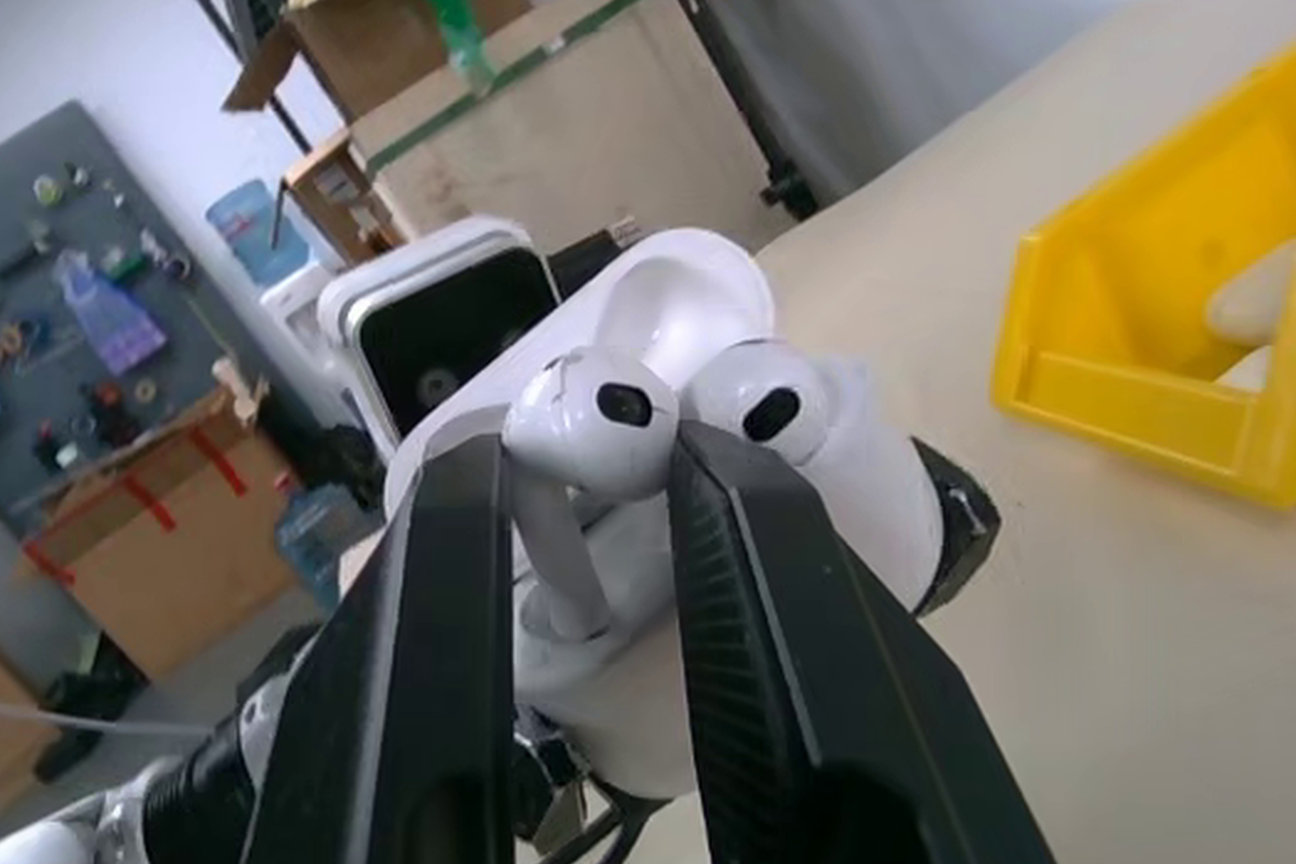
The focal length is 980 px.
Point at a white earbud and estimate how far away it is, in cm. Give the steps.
Pixel: (591, 425)
Opposite edges: (535, 574), (623, 356)
Span in the image = sqrt((623 - 535)^2 + (574 - 356)^2) = 235 px
True span: about 2.5 cm
Distance from the camera = focal length * true span / span in the image = 980 * 2.5 / 235 = 10.4 cm
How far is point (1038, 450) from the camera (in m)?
0.394
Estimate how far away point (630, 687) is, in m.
0.110
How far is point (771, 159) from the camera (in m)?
1.003
